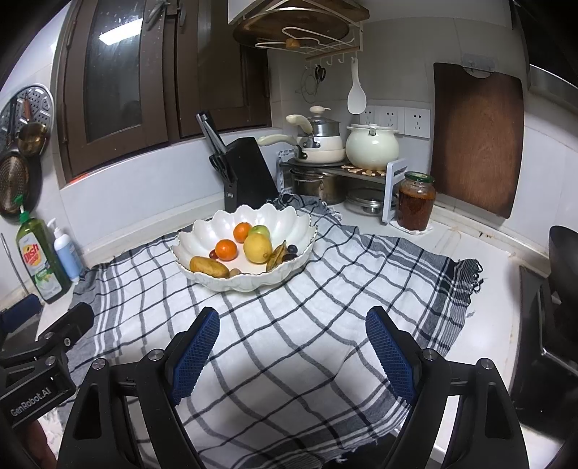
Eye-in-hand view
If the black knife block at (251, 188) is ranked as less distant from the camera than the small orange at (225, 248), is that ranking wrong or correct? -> wrong
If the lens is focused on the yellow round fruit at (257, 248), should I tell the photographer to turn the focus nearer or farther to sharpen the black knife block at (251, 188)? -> farther
